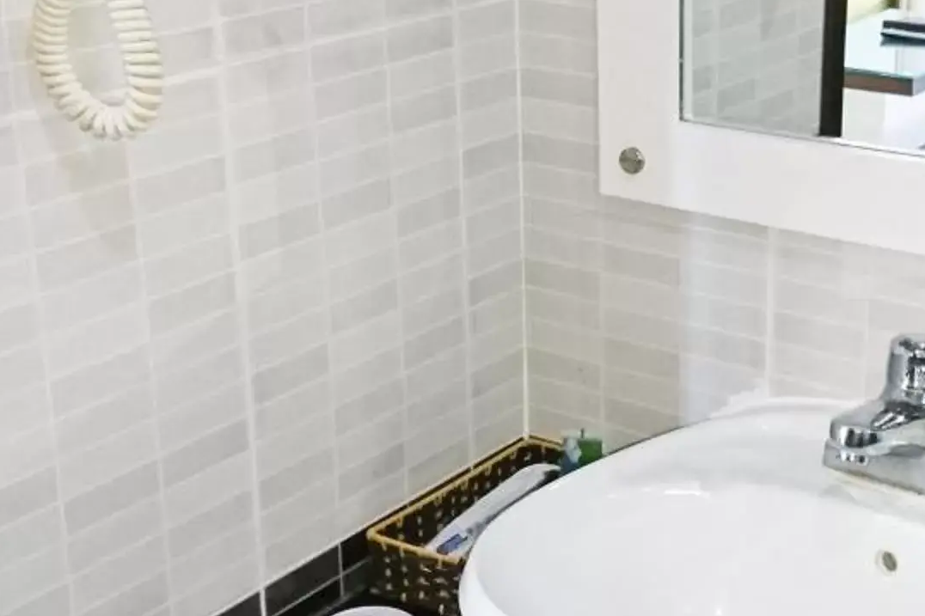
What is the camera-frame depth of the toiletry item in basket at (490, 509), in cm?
148.6
